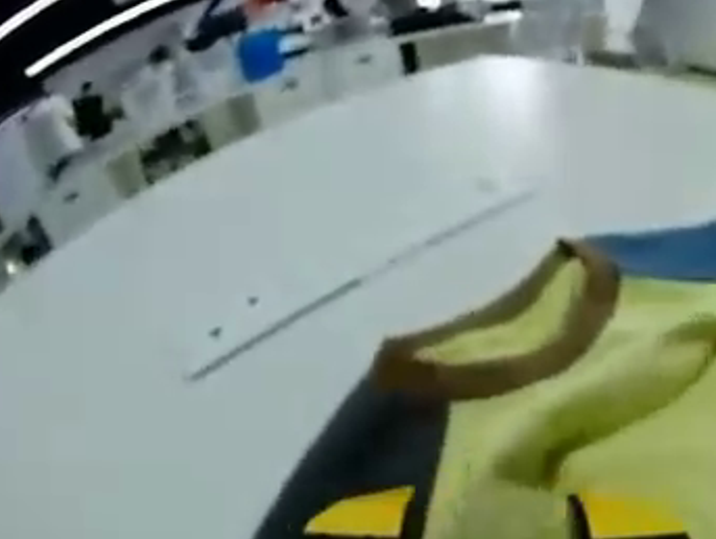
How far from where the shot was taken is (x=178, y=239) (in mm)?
469

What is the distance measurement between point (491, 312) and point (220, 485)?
0.529 feet

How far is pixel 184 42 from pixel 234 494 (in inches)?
256.49

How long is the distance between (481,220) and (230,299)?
0.623 feet

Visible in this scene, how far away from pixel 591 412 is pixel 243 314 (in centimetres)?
23.4

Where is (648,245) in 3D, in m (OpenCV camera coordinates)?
(0.170, -0.018, 0.224)

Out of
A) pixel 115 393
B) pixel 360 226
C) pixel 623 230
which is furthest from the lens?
pixel 360 226

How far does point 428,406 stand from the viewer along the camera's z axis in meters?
0.178

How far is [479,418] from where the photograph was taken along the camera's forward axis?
0.164 m

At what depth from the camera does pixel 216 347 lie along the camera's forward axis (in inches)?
10.87

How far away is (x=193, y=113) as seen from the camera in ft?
6.319

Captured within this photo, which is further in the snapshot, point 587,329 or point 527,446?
point 587,329

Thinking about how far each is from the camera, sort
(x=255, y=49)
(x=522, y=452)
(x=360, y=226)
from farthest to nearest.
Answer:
(x=255, y=49)
(x=360, y=226)
(x=522, y=452)

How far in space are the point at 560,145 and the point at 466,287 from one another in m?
0.230

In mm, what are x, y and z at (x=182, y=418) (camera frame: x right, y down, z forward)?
(-106, 80, 232)

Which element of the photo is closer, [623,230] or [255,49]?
[623,230]

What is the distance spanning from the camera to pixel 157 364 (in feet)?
0.933

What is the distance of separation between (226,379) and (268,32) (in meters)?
2.219

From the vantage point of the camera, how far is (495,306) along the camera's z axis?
0.722ft

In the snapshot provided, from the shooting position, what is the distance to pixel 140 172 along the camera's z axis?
13.591 ft

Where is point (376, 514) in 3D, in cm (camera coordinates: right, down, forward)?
(0.1, 5.6, 9.2)

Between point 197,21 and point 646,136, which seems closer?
point 646,136

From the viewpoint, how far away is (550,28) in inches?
78.32
